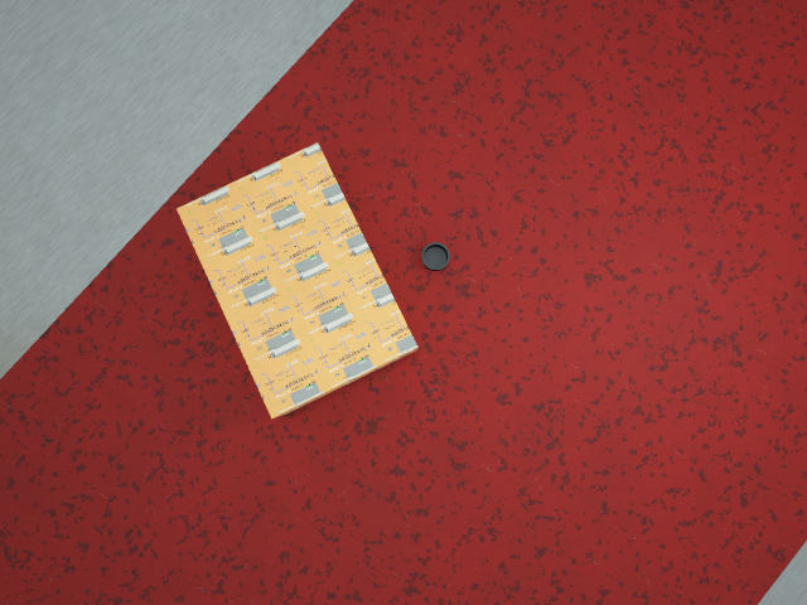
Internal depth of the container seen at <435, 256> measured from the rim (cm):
1.2
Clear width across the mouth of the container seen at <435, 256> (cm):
2.9
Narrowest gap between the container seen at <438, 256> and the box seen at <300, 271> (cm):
5.3
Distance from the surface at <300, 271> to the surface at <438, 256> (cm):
17.8
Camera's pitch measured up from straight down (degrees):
7
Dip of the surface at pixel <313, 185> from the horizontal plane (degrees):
0
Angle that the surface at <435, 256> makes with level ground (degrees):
1
